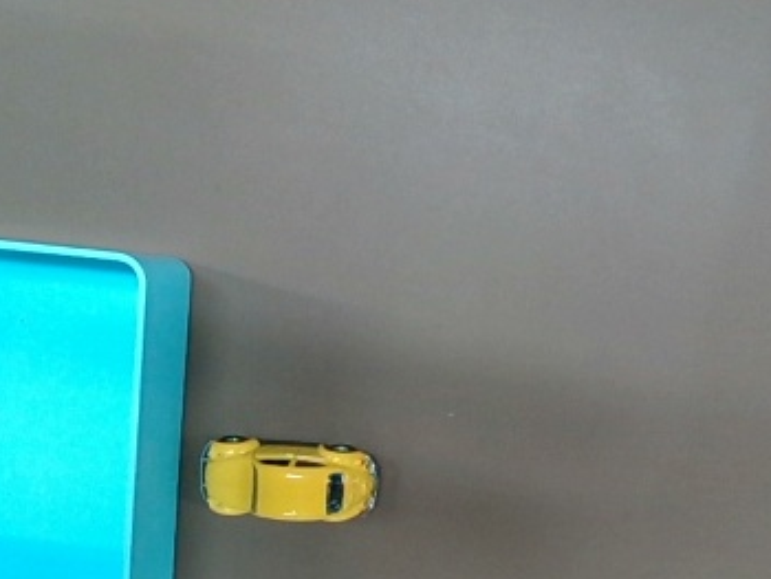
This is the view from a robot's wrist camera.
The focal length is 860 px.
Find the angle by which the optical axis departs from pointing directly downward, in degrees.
8
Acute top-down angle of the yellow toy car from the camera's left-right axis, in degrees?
1
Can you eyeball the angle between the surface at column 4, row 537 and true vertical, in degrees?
89
